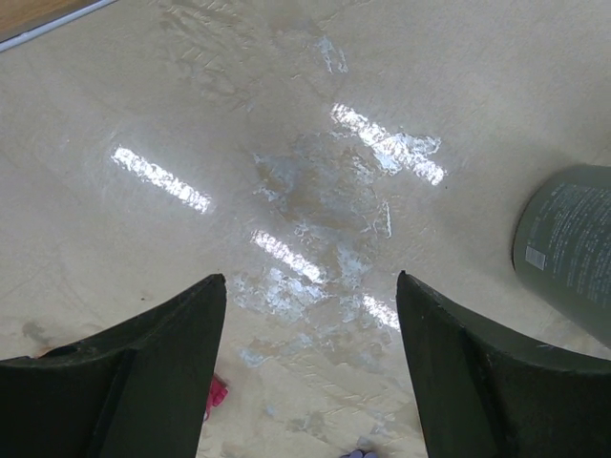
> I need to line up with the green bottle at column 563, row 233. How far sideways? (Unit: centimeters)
right by 13.4
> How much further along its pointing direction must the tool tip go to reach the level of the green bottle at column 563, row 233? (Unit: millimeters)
45
